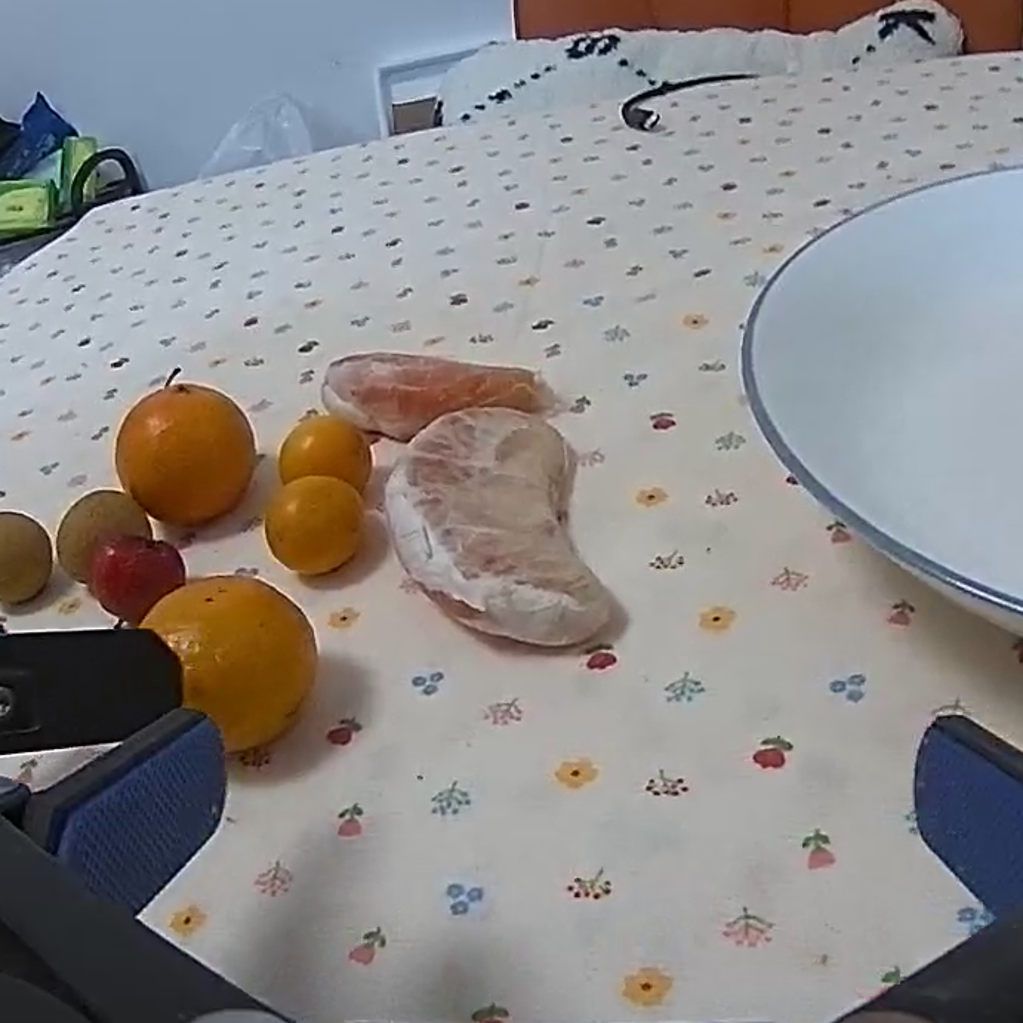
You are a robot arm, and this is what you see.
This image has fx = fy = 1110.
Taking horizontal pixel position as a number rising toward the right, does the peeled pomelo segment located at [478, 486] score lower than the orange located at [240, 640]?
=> no
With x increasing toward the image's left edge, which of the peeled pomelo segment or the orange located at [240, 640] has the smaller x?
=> the peeled pomelo segment
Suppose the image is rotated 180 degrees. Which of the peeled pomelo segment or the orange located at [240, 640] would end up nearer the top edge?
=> the orange
